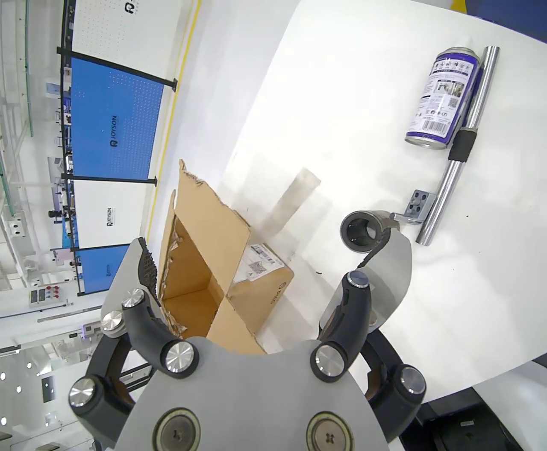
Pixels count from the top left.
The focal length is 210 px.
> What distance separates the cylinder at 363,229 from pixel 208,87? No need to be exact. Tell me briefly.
Around 218 cm, point to point.
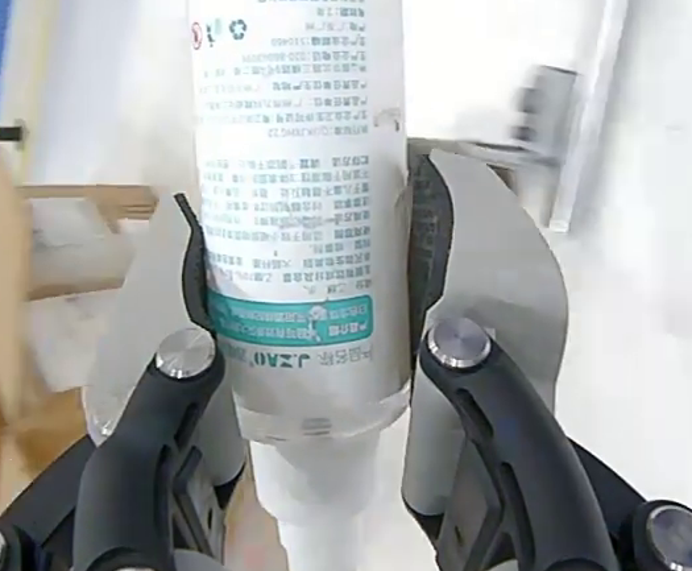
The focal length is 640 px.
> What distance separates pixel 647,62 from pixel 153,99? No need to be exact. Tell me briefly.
Around 44 cm, point to point.
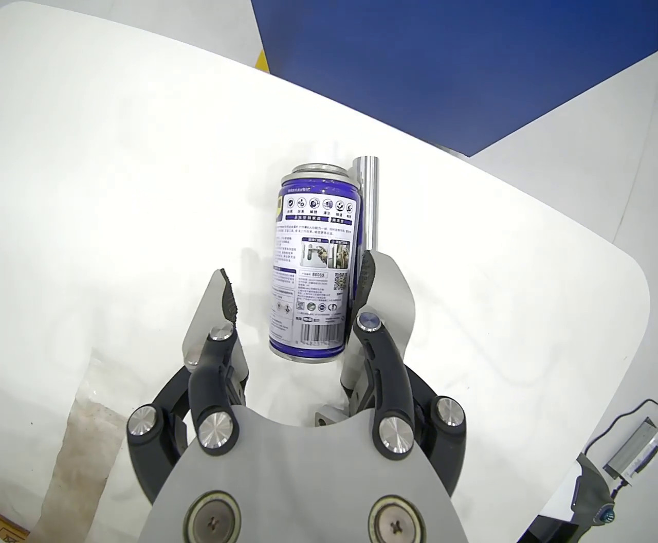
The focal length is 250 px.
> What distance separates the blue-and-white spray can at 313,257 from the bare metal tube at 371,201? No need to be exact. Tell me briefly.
Around 5 cm, point to point.
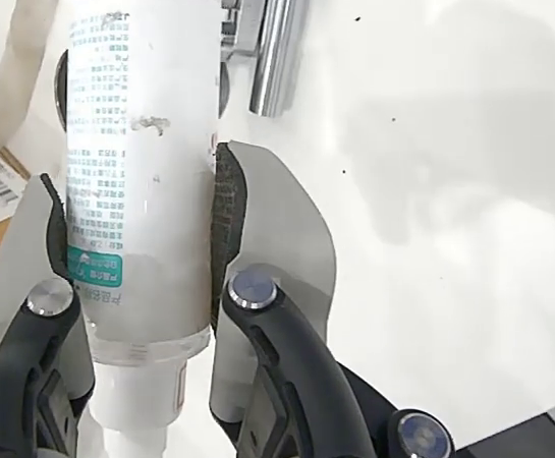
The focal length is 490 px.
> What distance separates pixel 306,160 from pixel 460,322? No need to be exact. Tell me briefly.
Around 9 cm, point to point.
